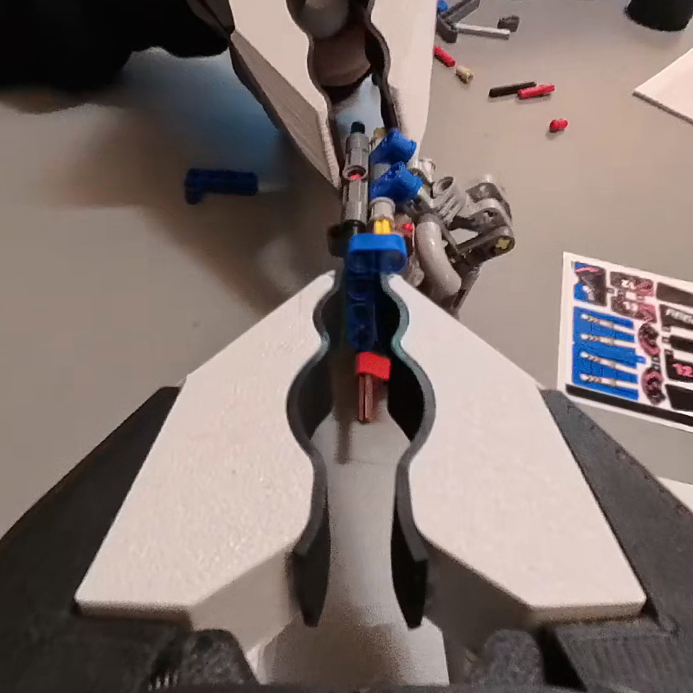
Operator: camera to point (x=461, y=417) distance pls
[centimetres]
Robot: The camera is 8.9 cm from point (x=461, y=417).
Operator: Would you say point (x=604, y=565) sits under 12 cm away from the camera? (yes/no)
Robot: Yes.
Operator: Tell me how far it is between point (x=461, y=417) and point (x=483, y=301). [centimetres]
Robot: approx 15.4 cm
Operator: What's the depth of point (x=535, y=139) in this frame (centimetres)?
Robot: 30.7 cm from the camera.
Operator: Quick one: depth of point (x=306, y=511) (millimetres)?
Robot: About 75 mm from the camera.
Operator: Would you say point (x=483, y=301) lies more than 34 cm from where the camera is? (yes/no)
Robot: No.
